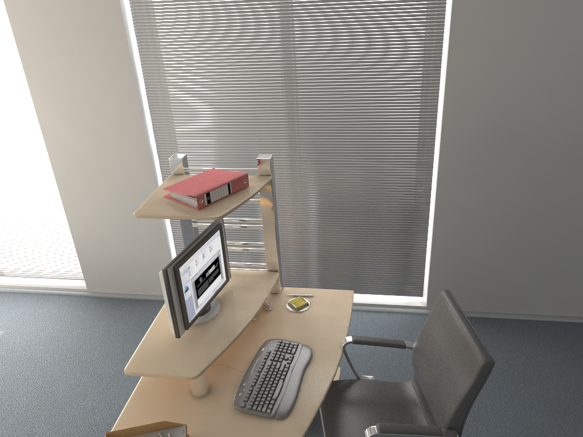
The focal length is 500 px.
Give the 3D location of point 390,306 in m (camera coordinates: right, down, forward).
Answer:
(0.77, 0.68, 3.89)

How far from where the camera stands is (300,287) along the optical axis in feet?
13.2

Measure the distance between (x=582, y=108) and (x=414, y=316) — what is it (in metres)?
1.81

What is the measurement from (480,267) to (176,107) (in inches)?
95.4

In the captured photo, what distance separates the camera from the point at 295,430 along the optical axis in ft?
6.81

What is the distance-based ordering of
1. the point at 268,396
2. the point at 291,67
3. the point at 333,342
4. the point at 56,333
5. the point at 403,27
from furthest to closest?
the point at 56,333
the point at 291,67
the point at 403,27
the point at 333,342
the point at 268,396

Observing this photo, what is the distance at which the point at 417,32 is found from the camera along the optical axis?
3026 mm

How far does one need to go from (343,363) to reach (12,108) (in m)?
3.00

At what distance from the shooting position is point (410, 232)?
3644mm

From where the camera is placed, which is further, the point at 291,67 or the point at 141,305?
the point at 141,305

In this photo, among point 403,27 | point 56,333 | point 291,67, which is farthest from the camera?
point 56,333

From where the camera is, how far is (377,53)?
312cm

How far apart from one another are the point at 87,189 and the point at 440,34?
2711mm

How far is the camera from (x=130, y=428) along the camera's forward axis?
199 cm

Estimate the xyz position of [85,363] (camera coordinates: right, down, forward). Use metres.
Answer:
(-1.46, 1.02, 3.56)

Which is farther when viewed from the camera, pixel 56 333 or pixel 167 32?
pixel 56 333

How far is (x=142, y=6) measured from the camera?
3.20m

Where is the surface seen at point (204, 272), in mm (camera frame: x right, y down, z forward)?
(-419, 260, 2437)

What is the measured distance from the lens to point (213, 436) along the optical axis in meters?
2.07

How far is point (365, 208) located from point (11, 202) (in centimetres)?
283

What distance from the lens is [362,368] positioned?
3.37 m

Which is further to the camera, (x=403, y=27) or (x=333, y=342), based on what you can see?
(x=403, y=27)

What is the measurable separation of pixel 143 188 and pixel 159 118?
55 cm
